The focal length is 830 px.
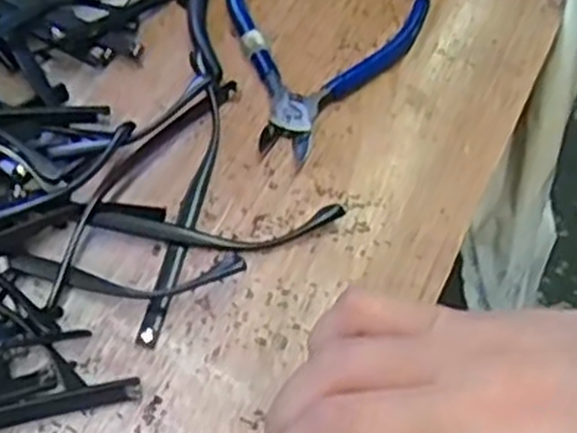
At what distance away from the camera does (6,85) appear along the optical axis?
1.224ft

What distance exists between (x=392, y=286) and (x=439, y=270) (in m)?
0.022

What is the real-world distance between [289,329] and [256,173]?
7.4 cm

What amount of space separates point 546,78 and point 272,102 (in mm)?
161

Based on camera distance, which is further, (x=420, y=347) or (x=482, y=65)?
(x=482, y=65)

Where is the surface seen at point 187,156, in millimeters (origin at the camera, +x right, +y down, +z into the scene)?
(-46, -27, 369)

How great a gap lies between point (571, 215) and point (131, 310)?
110.6cm

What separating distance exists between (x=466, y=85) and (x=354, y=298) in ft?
0.668

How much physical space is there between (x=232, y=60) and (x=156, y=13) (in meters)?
0.048

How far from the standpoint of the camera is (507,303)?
1.673 feet

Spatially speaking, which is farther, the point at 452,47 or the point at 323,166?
the point at 452,47

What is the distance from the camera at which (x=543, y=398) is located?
0.691 ft

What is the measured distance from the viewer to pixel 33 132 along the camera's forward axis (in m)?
0.346

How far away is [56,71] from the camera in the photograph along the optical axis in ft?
1.253

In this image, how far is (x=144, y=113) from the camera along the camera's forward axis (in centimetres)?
38.2

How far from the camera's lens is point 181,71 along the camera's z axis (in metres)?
0.384

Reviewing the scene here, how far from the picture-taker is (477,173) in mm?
391

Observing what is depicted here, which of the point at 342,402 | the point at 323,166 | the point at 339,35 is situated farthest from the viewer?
the point at 339,35

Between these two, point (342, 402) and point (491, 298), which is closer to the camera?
point (342, 402)

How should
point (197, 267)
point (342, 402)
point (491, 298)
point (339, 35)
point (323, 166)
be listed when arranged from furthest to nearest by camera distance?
point (491, 298) → point (339, 35) → point (323, 166) → point (197, 267) → point (342, 402)

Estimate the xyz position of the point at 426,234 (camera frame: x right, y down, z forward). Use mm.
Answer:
(57, 7, 367)

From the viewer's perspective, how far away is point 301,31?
16.30 inches

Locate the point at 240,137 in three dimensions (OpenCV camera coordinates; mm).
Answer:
(-23, -37, 379)
